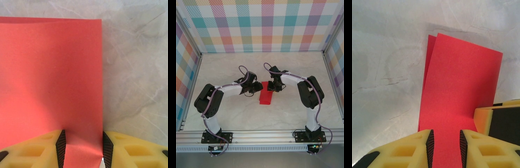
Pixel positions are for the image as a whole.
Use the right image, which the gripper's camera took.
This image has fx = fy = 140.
How far away from the viewer does the paper seen at [461, 84] sit?
(A) 14.6 cm
(B) 2.9 cm
(C) 8.5 cm
(D) 5.0 cm
(A) 14.6 cm
how far left or right do the fingers have to go to be in line with the paper seen at [461, 84]
In centimetres, please.
1.6 cm to the right
In the wrist-mounted camera's picture, how far above or below the tool's aim does the paper seen at [461, 84] appear, in centimetres?
0.9 cm up
